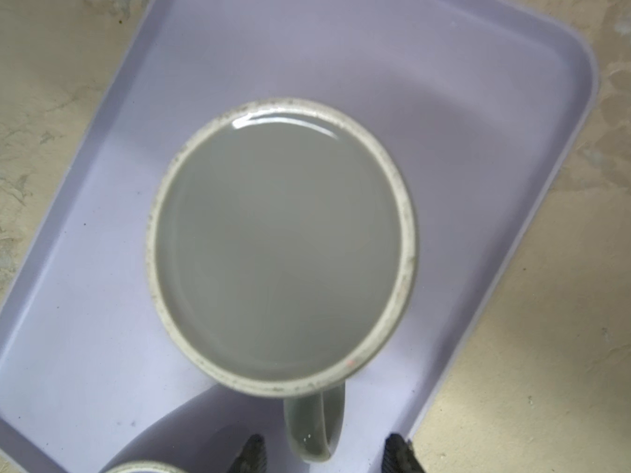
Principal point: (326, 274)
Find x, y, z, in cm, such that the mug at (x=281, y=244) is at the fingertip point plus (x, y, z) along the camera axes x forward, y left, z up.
(-0.9, 1.1, 5.9)
